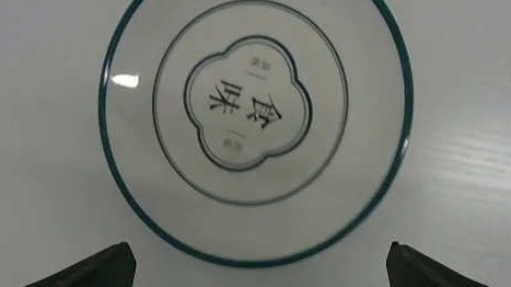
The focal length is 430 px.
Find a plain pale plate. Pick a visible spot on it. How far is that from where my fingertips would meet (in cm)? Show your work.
Where the fingertips would meet: at (258, 253), depth ≈ 14.9 cm
Plain pale plate: at (255, 98), depth ≈ 25.3 cm
Ahead = object depth − fingertip depth = 25.3 − 14.9 = 10.4 cm
Right of the fingertips ≈ -0.6 cm
Down from the fingertips ≈ -7.9 cm
Distance = √(ahead² + right² + down²) = √(10.4² + (-0.6)² + (-7.9)²) = 13.1 cm
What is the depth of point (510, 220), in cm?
22.7
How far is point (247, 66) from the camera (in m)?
0.253
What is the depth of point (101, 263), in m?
0.123
